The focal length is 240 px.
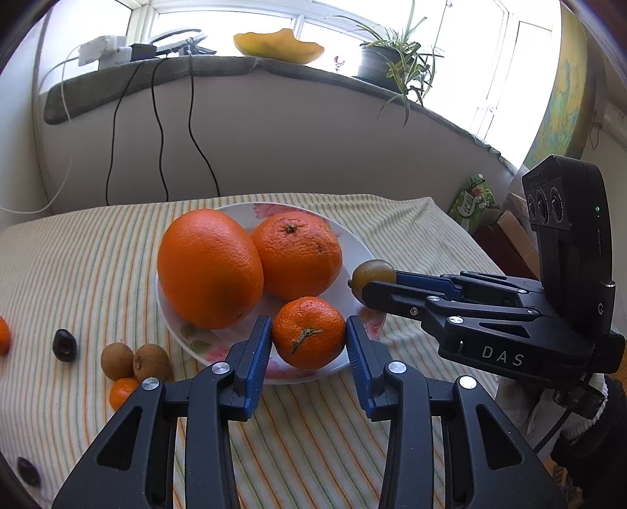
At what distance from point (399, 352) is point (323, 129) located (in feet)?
1.397

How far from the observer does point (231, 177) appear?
443mm

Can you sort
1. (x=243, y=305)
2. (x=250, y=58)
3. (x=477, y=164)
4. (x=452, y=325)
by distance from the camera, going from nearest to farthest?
(x=452, y=325), (x=243, y=305), (x=250, y=58), (x=477, y=164)

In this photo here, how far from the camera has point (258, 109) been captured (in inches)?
14.18

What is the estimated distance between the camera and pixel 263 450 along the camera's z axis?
0.107m

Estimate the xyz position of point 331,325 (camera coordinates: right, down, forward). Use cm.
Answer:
(1.0, 3.0, 10.8)

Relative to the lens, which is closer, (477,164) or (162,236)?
(162,236)

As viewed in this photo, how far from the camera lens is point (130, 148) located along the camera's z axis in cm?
29.7

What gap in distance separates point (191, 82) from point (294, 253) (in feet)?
1.171

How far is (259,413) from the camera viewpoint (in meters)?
0.124

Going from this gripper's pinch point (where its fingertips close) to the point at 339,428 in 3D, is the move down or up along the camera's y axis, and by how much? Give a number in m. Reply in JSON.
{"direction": "down", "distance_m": 0.074}

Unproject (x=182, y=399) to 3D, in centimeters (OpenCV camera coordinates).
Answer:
(-4.2, 4.7, 6.2)

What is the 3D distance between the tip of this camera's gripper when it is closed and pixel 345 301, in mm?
66

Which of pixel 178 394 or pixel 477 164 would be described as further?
pixel 477 164

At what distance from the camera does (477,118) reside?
1.347 metres

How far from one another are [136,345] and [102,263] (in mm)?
103

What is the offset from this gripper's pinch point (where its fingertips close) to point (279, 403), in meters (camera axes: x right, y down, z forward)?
(-0.018, 0.056, 0.001)

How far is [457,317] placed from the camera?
92 mm

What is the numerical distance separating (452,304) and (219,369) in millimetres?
110

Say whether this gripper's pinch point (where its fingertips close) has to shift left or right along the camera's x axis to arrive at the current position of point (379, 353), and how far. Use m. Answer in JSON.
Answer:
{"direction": "right", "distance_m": 0.028}

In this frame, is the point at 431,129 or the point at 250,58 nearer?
the point at 250,58

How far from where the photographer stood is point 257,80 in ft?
1.053

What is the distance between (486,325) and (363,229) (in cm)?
23.4

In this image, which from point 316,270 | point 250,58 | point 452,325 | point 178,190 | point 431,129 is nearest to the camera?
point 452,325

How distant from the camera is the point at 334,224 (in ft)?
0.780

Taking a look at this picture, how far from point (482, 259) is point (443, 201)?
0.485 metres

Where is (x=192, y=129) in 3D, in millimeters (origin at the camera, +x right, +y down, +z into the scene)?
(-201, -226, 336)
